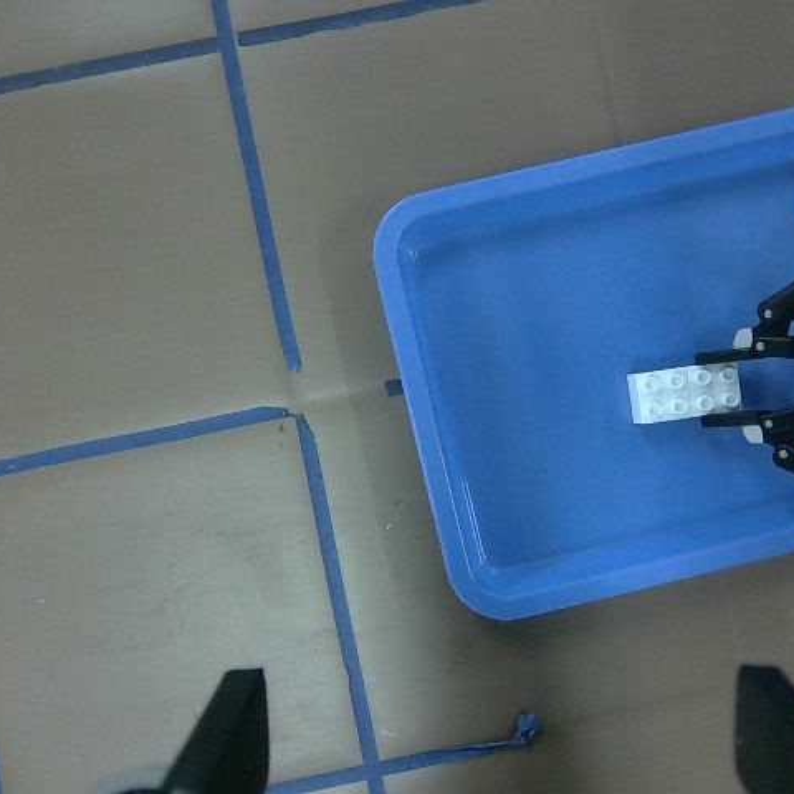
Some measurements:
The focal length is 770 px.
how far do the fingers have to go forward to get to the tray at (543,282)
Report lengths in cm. about 34.9 cm
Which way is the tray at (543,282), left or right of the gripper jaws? right
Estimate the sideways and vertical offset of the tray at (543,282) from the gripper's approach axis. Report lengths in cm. 5.1 cm right, 9.8 cm up
